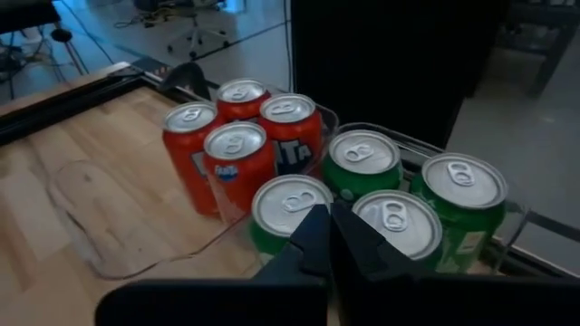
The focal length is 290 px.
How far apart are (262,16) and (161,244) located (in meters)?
4.00

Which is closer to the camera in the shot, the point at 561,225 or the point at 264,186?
the point at 264,186

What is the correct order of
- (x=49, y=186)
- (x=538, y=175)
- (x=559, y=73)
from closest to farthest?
1. (x=49, y=186)
2. (x=538, y=175)
3. (x=559, y=73)

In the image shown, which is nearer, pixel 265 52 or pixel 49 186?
pixel 49 186

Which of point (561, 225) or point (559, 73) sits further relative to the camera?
point (559, 73)

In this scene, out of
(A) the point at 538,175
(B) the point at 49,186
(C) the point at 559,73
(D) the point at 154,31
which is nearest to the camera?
(B) the point at 49,186

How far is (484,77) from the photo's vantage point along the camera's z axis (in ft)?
7.26

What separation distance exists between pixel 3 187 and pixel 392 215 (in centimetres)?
53.2

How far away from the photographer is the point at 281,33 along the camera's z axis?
3283 millimetres

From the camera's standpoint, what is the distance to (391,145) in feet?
0.81

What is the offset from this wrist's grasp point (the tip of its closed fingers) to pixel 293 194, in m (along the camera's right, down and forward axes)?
(-0.010, 0.002, 0.100)

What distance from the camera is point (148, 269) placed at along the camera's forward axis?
31.2cm

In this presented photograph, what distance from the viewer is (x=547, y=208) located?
1299mm

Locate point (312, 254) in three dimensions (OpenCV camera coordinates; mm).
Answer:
(4, 20, 66)

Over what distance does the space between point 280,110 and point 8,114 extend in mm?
579

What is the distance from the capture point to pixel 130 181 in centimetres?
41.3

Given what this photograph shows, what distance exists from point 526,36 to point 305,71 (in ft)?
7.20

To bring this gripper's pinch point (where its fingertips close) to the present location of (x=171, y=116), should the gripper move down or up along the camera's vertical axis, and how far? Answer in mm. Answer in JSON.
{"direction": "up", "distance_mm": 69}

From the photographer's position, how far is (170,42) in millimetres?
3183

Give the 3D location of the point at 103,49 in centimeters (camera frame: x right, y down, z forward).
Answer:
(-203.9, -124.5, 313.6)

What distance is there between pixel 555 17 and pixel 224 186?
241.8cm

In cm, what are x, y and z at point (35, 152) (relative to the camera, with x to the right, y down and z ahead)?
(-42.3, -2.0, 47.8)

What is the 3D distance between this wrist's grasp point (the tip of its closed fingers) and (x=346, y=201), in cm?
12.5

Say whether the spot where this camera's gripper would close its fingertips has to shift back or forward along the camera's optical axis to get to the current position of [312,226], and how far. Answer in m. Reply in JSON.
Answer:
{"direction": "back", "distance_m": 0.028}

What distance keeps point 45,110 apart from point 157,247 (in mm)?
438

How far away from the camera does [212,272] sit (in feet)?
1.00

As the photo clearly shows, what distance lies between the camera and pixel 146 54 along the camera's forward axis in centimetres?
296.7
